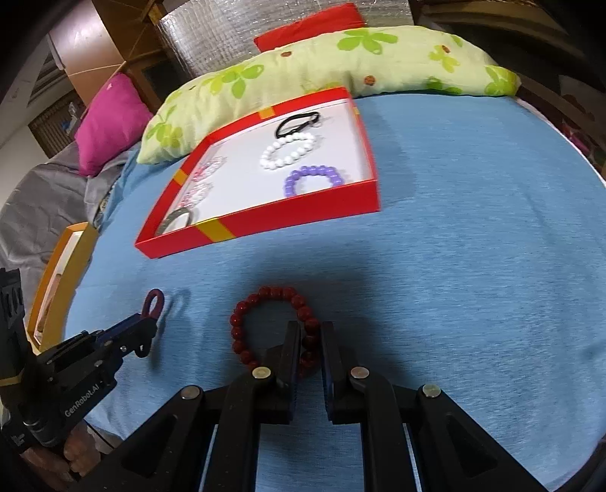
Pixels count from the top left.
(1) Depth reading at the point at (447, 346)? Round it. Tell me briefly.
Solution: It's about 4 inches away.
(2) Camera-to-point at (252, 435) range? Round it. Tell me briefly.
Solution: Around 2 inches.
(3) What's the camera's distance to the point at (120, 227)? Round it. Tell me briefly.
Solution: That's 15 inches.
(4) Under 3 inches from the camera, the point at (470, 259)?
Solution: Nope.
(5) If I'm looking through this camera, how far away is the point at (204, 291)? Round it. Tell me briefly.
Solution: I'd say 7 inches.
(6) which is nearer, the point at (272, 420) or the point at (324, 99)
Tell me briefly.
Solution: The point at (272, 420) is the nearer one.
